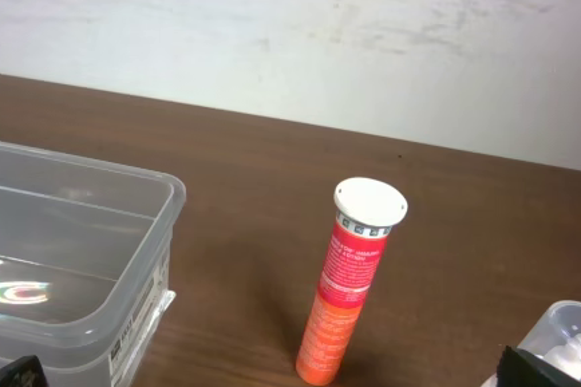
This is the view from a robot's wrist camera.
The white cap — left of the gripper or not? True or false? false
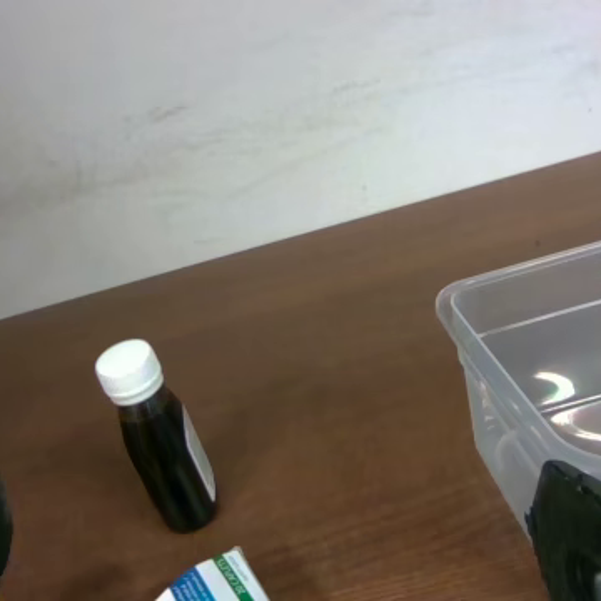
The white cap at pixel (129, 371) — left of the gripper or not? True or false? true
